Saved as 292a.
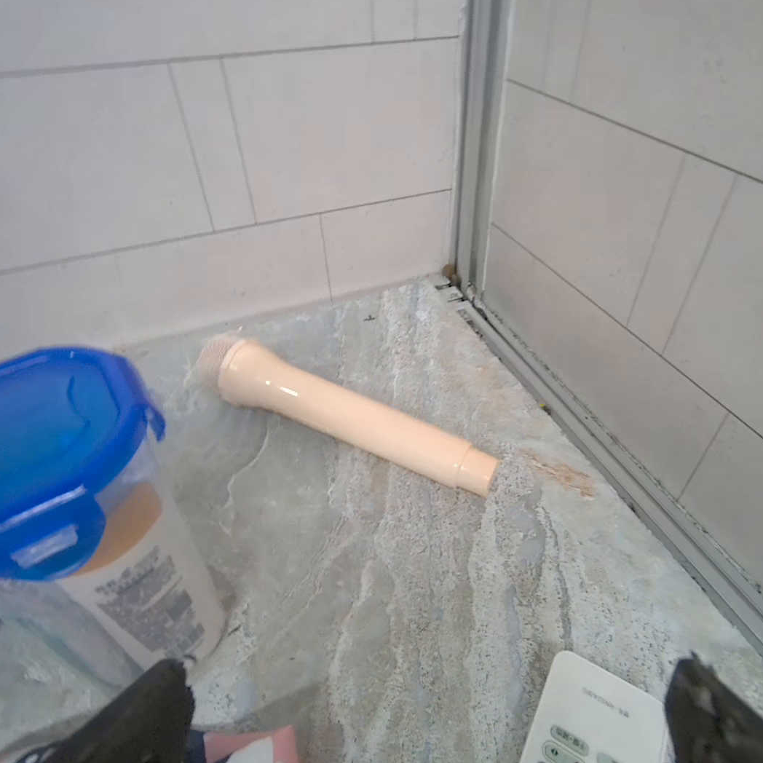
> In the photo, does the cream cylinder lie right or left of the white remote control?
Left
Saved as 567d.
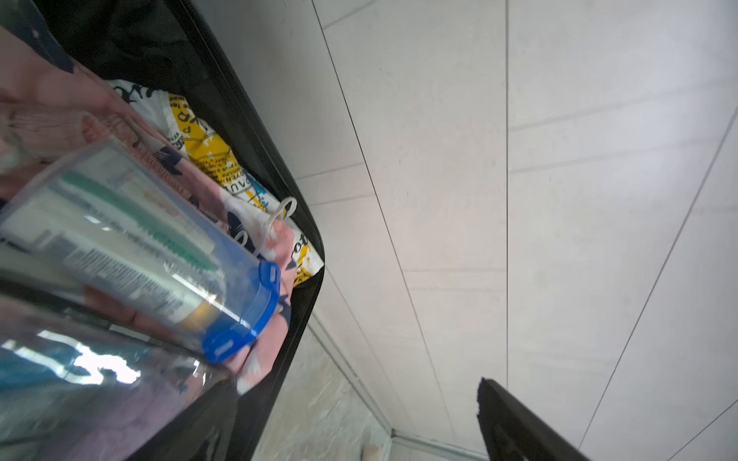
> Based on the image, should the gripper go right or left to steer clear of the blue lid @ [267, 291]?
Right
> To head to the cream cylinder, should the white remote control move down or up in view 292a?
Up
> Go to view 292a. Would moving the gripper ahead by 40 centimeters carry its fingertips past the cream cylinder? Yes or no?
Yes
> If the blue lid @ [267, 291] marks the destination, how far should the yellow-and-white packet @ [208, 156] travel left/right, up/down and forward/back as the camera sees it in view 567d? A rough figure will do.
Right by 4 centimeters, down by 11 centimeters, forward by 1 centimeter
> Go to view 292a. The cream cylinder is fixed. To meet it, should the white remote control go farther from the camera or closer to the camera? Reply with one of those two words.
Farther
